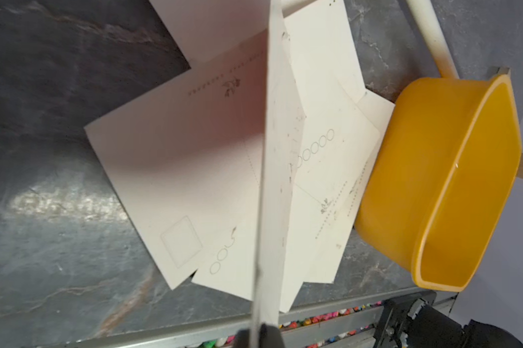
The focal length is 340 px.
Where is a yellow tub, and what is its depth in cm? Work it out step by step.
Position in the image: (447, 162)
Edge pixels: (409, 270), (476, 80)
Span in the image = sqrt((476 - 409)^2 + (270 - 80)^2) = 201 px
Actual span: about 13.4 cm
Depth = focal length * actual span / span in the image = 340 * 13.4 / 201 = 22.7 cm
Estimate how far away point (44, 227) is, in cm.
12.9
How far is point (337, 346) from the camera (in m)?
0.369
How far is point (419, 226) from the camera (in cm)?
23.0
